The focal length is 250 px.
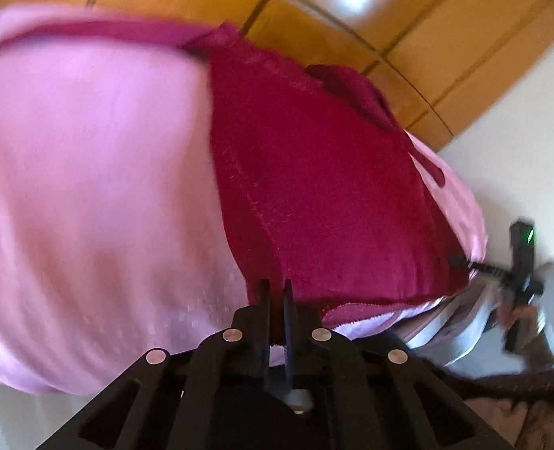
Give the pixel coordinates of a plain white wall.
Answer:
(522, 152)

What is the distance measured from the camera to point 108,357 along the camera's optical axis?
0.084 metres

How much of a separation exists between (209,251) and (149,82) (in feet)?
0.626

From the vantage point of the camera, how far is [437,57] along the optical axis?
579 millimetres

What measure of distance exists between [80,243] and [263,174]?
0.466 ft

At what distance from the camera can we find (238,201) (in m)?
0.167

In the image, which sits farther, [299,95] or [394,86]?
[394,86]

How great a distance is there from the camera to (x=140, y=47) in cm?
21.9

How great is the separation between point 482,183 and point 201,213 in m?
1.397

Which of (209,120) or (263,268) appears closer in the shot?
(263,268)

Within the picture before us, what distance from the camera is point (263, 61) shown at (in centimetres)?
32.6

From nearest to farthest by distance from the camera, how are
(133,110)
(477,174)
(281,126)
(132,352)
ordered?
(132,352)
(133,110)
(281,126)
(477,174)

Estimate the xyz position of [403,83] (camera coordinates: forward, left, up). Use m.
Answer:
(0.703, -0.466, 0.520)

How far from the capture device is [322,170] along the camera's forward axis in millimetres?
234

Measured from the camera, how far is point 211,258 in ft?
0.478

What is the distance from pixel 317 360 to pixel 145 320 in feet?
0.290

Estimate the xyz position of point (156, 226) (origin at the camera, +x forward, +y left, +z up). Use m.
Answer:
(0.134, 0.072, -0.001)

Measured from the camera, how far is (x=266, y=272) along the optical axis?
138mm
